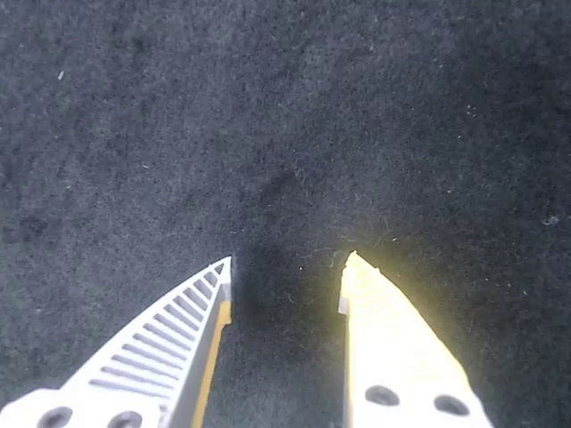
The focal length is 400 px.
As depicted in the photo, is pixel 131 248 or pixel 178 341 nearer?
pixel 178 341

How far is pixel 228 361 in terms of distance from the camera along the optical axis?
0.135 m

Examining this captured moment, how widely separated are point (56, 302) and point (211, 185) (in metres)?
0.064

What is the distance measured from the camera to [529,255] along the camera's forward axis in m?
0.132

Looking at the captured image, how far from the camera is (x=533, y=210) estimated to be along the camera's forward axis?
0.131 m

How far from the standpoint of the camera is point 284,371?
0.442ft

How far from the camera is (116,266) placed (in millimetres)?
134

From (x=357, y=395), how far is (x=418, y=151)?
83mm

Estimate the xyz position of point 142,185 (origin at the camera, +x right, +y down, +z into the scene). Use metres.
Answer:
(-0.043, -0.007, 0.132)

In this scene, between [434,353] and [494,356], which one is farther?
[494,356]

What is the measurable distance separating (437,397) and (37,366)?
12.6cm

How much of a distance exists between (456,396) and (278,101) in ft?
0.310

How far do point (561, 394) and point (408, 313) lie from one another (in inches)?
3.22

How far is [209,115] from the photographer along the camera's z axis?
0.131 metres

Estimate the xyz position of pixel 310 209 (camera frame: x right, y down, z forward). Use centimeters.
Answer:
(1.2, 0.0, 13.2)

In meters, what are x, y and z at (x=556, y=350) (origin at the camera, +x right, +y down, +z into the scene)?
(0.092, 0.047, 0.133)

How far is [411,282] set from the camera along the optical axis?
0.434 feet

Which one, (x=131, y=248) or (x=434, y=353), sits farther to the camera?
(x=131, y=248)

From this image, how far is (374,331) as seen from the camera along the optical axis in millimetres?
91

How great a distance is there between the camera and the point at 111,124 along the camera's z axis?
132 millimetres

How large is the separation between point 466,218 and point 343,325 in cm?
5.3
